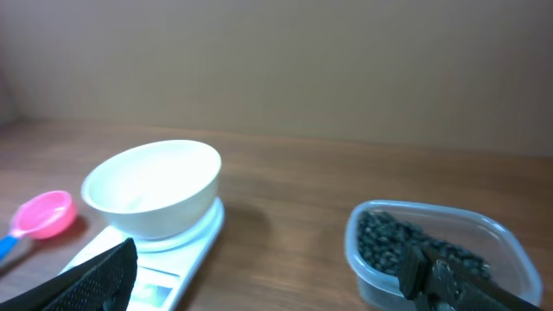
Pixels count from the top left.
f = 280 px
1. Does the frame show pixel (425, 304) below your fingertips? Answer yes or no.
yes
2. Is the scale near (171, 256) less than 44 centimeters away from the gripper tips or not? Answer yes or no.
yes
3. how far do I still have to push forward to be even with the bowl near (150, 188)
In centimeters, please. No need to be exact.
30 centimeters
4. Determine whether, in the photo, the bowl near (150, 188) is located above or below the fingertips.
above
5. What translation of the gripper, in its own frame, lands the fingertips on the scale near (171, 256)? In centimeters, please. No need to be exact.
left by 12 centimeters / down by 18 centimeters / forward by 18 centimeters
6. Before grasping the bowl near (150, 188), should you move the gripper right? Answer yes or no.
no
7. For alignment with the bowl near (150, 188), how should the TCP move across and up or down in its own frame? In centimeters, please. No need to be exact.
left by 19 centimeters / down by 15 centimeters
